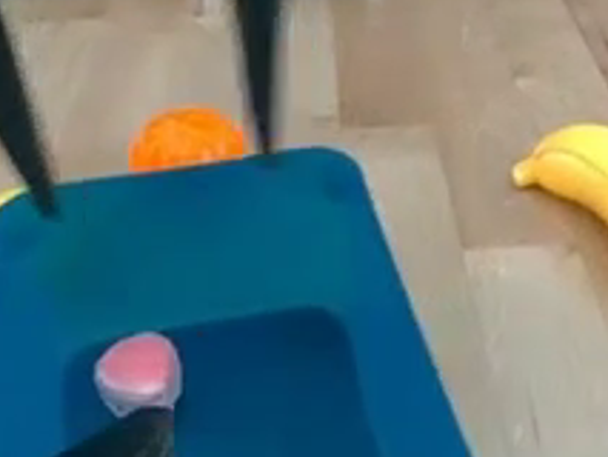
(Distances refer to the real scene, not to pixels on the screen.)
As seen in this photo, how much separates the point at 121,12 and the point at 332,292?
1.056 ft

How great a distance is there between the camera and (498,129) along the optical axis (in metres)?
0.460

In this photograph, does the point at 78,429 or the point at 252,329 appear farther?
the point at 252,329

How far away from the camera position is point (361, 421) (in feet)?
1.027

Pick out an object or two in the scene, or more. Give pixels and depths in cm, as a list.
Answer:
- small pink toy fruit [138,369]: 30.4 cm

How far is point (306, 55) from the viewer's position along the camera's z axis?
53.6cm

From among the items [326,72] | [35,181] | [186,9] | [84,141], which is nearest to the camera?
[35,181]

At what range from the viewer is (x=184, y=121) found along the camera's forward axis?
16.15 inches

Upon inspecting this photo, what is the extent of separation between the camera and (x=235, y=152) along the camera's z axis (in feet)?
1.332

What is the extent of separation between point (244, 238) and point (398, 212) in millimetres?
94

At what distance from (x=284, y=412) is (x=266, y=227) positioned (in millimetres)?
69

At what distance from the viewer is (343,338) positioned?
1.135ft

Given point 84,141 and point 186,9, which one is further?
point 186,9

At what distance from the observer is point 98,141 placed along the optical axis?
1.573 ft

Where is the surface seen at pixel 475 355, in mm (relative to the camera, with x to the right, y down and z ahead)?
(63, 47, 337)

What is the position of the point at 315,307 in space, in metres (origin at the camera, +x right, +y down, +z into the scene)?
(0.004, 0.031, 0.356)

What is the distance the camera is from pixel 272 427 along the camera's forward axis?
315 millimetres

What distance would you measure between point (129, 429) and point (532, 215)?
330mm
